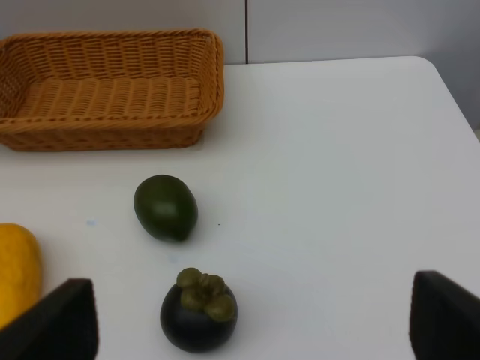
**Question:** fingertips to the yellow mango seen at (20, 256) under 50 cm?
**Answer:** yes

